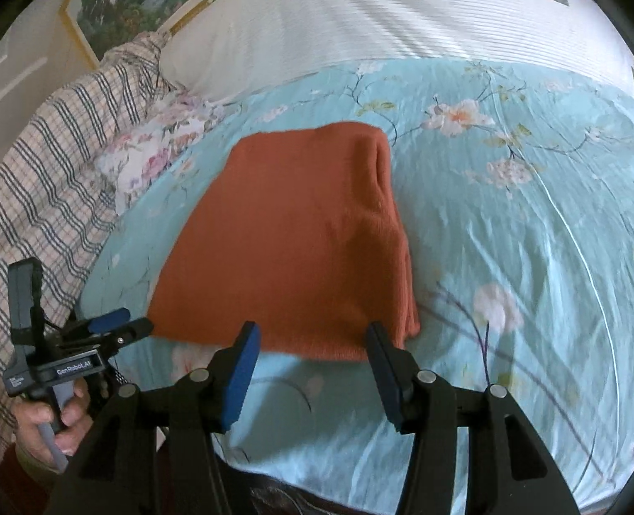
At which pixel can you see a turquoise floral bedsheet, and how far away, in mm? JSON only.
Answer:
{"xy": [522, 220], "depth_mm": 136}

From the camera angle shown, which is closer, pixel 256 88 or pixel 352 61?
pixel 352 61

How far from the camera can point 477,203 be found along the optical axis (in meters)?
0.17

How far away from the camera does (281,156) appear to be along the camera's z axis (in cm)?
29.6

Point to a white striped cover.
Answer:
(377, 25)

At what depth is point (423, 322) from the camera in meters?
0.13

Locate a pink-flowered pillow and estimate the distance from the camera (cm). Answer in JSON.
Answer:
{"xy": [148, 163], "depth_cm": 55.2}

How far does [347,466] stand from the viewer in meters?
0.10

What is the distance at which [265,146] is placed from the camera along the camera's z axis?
334 mm

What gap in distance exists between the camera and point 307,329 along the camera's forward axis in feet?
0.47

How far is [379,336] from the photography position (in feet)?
0.33

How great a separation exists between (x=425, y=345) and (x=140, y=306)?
0.32 meters

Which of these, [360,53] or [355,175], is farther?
[360,53]

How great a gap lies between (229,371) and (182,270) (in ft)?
0.57

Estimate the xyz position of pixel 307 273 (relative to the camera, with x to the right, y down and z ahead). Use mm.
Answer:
(-6, 11, 167)

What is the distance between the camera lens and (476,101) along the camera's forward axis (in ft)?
0.88

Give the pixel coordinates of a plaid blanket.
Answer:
[45,163]

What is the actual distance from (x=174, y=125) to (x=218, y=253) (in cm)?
62.4

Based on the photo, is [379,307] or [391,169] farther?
[391,169]

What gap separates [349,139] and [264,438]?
294 mm

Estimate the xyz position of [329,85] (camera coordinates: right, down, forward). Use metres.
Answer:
(0.028, -0.368, 0.455)
